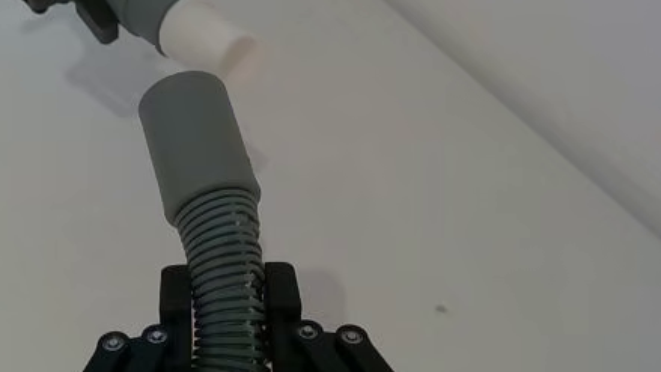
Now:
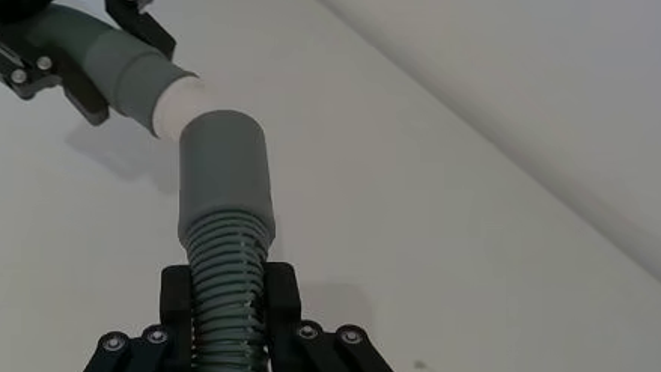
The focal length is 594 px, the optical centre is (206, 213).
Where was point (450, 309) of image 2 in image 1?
[469, 257]
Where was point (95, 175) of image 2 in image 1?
[122, 115]
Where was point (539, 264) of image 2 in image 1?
[556, 218]
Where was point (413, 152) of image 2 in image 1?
[434, 108]
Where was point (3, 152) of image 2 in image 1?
[29, 89]
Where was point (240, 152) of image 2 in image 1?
moved
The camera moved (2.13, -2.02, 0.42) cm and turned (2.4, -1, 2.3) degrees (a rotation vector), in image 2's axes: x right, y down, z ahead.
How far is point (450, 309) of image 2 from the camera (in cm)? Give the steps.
In image 1: (469, 257)
Lens distortion: small
Without the rotation = (469, 257) rotated by (-2.4, 1, -2.3) degrees = (485, 272)
Shift in y = 272 - 309 = -37 px
Pixels from centre = 272 - 213 = 59 px
Depth = (focal length × move down - pixels from centre × move ahead) / shift = (594 × (-2.02) - 59 × 0.42) / (-37) = (-1199.88 - 24.78) / (-37) = -1224.66 / (-37) = 33.1 cm
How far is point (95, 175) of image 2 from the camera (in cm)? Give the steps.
In image 1: (122, 115)
Lens distortion: small
Without the rotation = (122, 115) rotated by (-2.4, 1, -2.3) degrees = (130, 144)
Shift in x = 130 - 95 = 35 px
Pixels from centre = 130 - 206 = -76 px
Depth = (focal length × move right - pixels from centre × move ahead) / shift = (594 × 2.13 - (-76) × 0.42) / 35 = (1265.22 - (-31.92)) / 35 = 1297.14 / 35 = 37.1 cm
